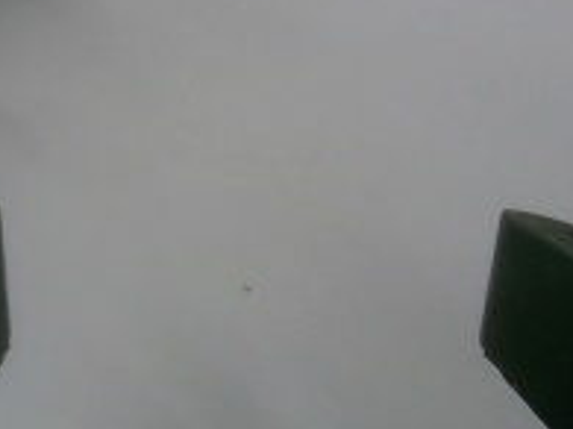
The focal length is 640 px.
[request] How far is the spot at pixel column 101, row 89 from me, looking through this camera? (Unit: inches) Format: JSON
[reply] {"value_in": 10.8}
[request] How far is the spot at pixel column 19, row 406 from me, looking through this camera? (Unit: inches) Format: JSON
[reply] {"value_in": 7.0}
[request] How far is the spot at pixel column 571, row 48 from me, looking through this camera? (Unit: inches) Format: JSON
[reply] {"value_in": 12.0}
